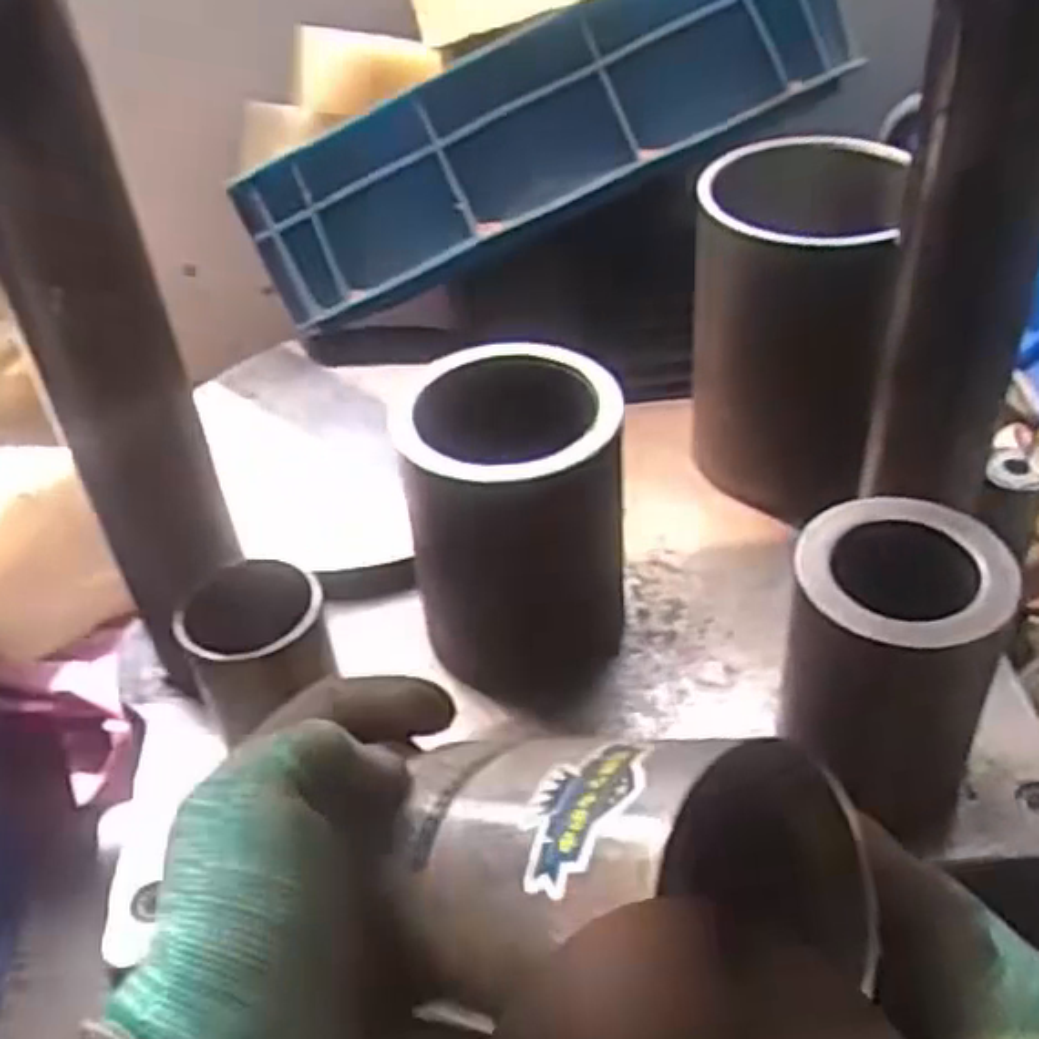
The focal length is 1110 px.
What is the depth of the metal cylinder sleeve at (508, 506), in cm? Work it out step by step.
Opposite edges: (508, 342), (508, 706)
Actual size ≈ 19.0 cm
Size in the image = 706 − 342 = 364 px
Distance = focal length × actual size ÷ size in the image = 1110 × 19.0 ÷ 364 = 57.9 cm
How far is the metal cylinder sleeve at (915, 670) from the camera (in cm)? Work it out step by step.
Opposite edges: (907, 497), (907, 846)
Actual size ≈ 16.0 cm
Size in the image = 846 − 497 = 349 px
Distance = focal length × actual size ÷ size in the image = 1110 × 16.0 ÷ 349 = 50.9 cm
